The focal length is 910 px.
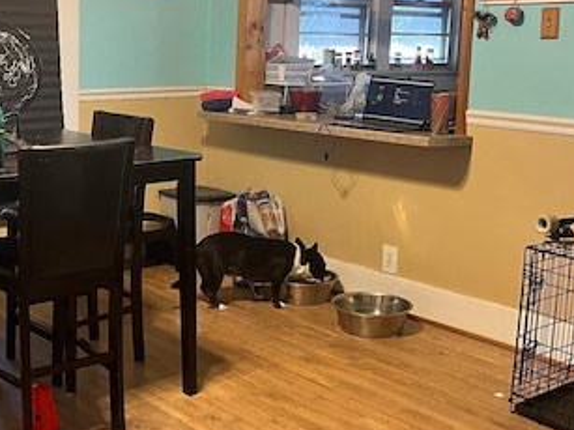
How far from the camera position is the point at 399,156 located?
14.0 ft

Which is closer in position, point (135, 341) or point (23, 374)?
point (23, 374)

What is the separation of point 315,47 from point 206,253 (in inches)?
63.5

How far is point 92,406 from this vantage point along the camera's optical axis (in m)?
3.09

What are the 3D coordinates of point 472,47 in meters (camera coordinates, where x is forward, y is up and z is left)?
(3.91, 0.71, -0.77)

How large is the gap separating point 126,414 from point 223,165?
2320mm

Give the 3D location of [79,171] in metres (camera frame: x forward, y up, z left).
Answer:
(2.59, 0.13, 0.60)

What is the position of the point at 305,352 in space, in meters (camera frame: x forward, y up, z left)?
(3.72, -0.55, -0.07)

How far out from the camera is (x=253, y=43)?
490cm

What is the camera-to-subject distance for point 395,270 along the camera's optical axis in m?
4.37

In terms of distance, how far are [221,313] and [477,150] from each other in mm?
1322

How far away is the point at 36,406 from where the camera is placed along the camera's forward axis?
109 inches

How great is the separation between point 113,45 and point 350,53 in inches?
57.4

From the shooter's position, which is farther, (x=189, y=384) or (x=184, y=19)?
(x=184, y=19)

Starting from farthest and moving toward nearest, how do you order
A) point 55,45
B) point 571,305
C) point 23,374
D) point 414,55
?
point 414,55
point 55,45
point 571,305
point 23,374

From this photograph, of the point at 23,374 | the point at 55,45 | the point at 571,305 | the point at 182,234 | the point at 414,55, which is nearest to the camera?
the point at 23,374

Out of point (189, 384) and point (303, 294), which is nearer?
point (189, 384)

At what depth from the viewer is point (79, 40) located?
178 inches

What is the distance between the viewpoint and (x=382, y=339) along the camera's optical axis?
13.0 feet

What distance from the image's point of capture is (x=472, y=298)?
4063mm

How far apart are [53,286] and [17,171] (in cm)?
36

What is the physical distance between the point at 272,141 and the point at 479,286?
1.41m

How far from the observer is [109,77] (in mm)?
4685
